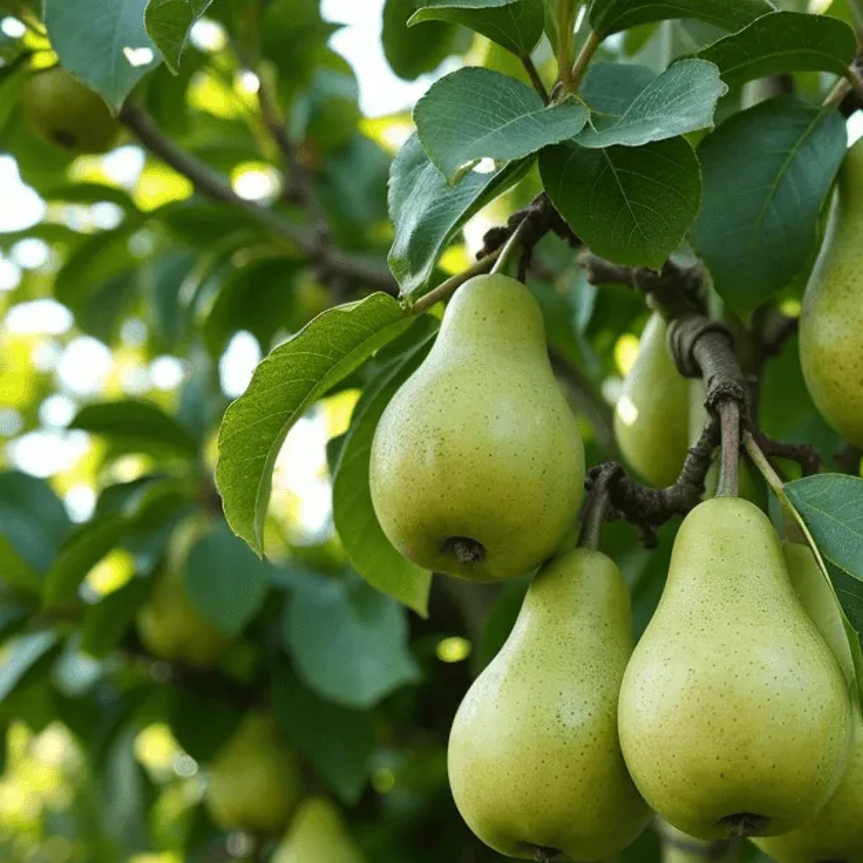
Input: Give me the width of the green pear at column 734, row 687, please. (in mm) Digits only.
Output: 61
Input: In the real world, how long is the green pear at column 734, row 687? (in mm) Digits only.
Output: 92
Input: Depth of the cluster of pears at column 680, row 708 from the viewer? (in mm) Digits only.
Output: 592
